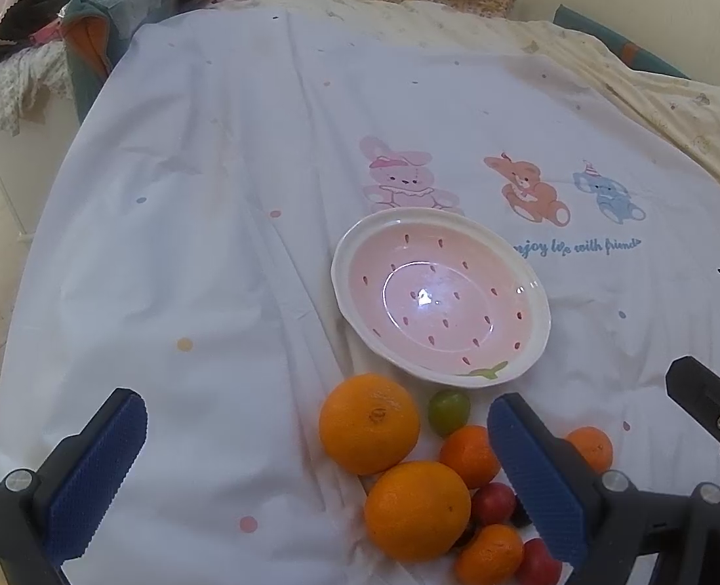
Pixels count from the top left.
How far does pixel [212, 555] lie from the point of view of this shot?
7.0 inches
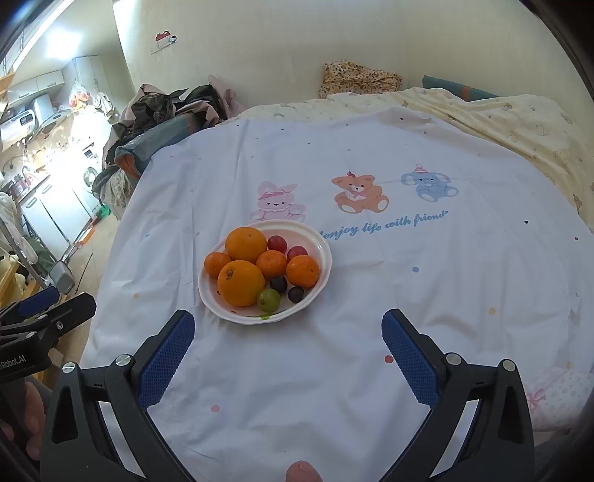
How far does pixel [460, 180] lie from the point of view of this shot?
15.5 inches
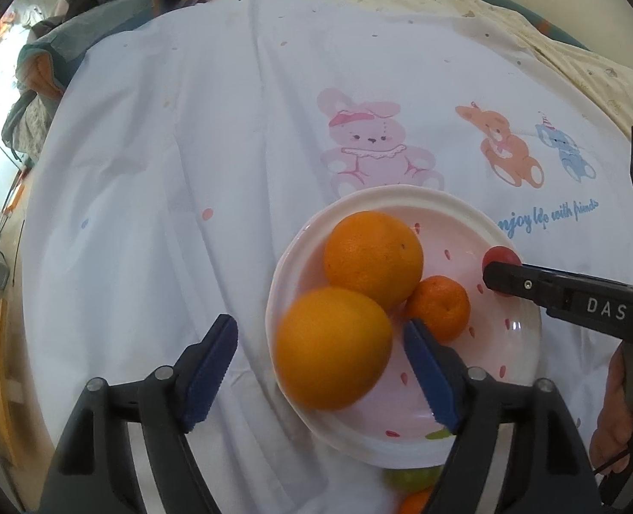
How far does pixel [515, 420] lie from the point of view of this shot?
2.1 inches
